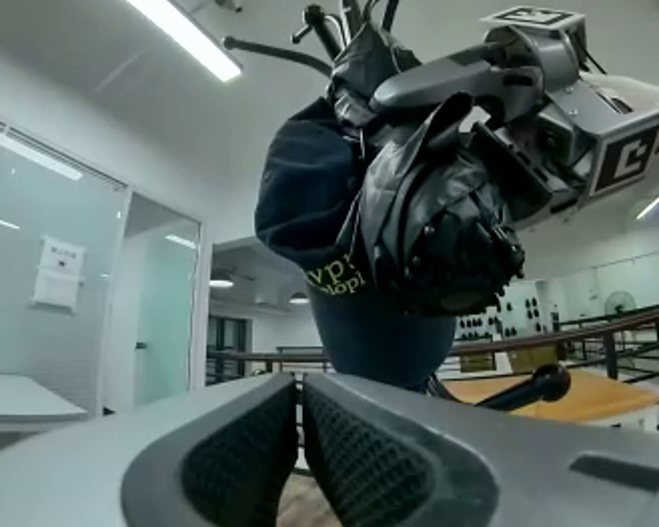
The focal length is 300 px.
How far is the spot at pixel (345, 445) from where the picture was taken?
8.8 cm
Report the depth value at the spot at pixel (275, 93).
269.1 cm
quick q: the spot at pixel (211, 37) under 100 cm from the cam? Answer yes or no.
no
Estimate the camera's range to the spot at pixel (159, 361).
290.4 cm
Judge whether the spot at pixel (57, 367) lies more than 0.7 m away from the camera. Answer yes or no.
yes
